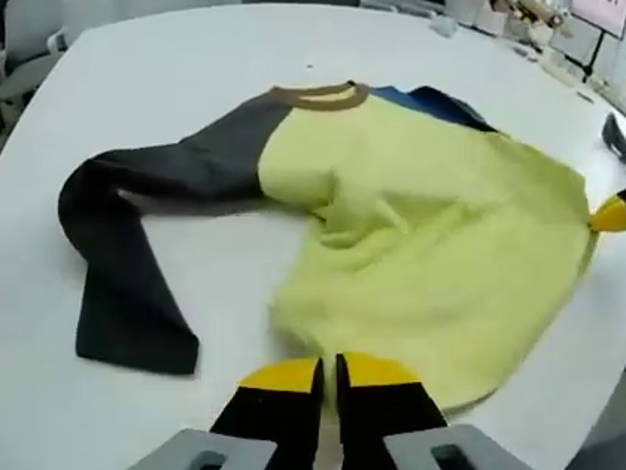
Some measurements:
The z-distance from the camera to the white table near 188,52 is 46.3 centimetres.
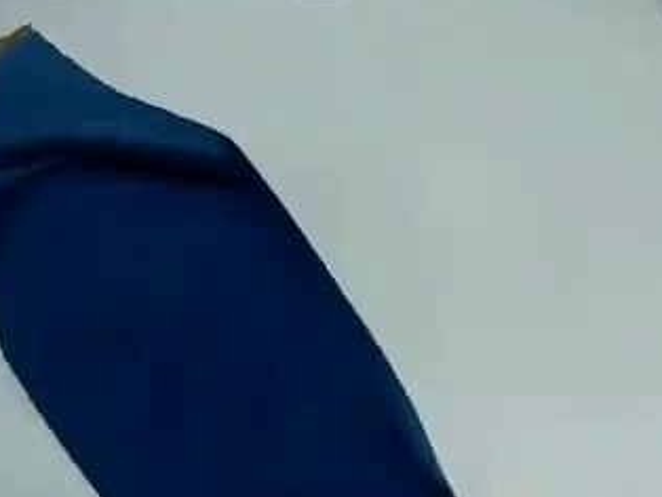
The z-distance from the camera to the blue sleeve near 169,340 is 13.2 centimetres.
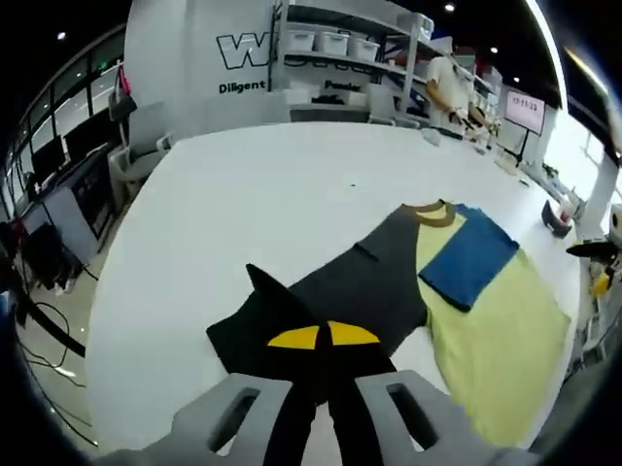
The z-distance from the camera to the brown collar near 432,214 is 34.0 centimetres.
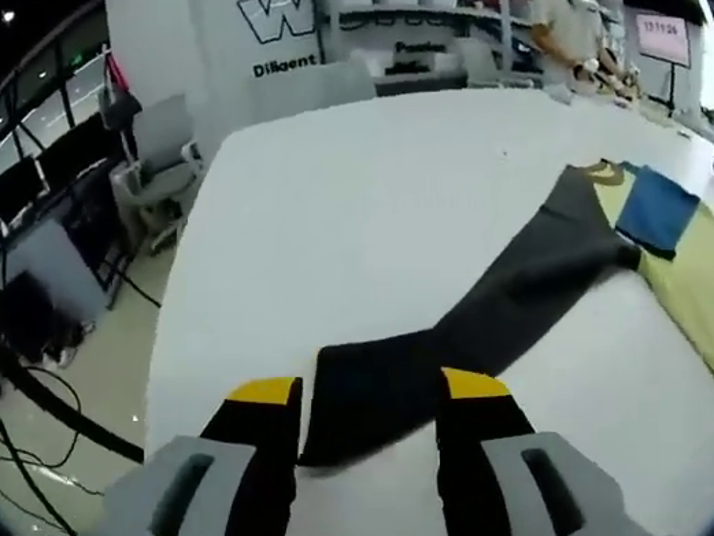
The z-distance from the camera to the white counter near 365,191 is 34.4 centimetres.
